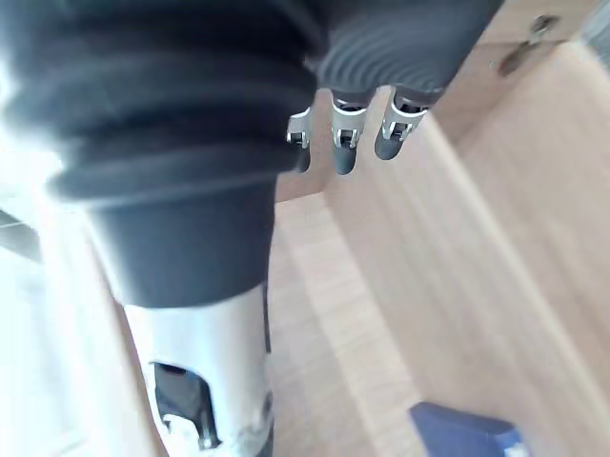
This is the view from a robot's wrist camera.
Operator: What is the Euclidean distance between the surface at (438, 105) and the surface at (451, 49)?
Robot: Around 56.7 centimetres
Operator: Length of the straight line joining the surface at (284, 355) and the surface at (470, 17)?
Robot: Around 53.5 centimetres
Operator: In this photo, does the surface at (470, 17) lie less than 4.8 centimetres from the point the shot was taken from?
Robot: No
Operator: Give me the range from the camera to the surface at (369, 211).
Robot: Around 50.3 centimetres
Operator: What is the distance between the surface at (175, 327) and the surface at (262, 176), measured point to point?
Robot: Around 3.7 centimetres
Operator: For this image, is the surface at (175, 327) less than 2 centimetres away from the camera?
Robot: No
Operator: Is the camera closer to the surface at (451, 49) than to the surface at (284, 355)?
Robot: Yes
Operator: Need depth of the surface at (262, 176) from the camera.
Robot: Around 5.7 centimetres
